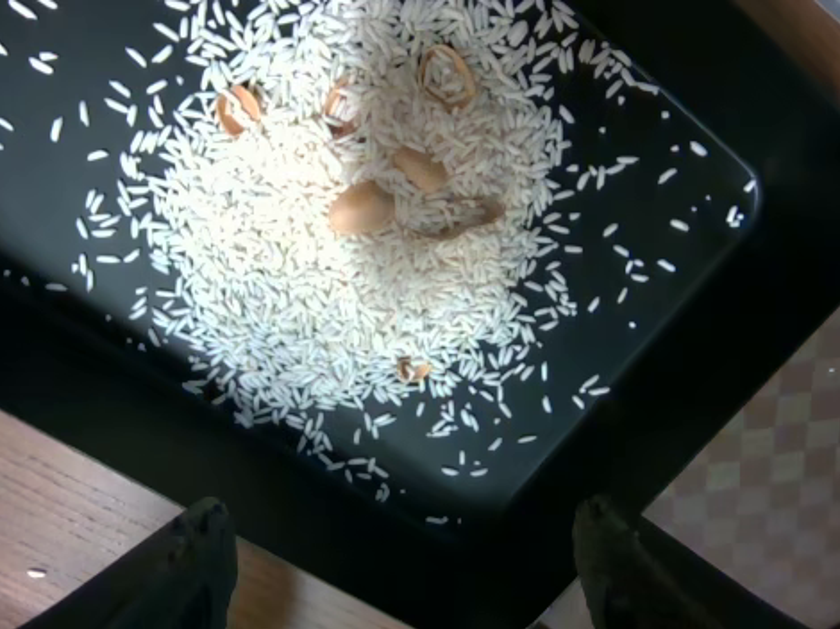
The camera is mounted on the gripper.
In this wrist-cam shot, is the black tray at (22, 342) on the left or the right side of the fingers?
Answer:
left
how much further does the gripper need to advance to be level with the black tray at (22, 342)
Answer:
~8.0cm
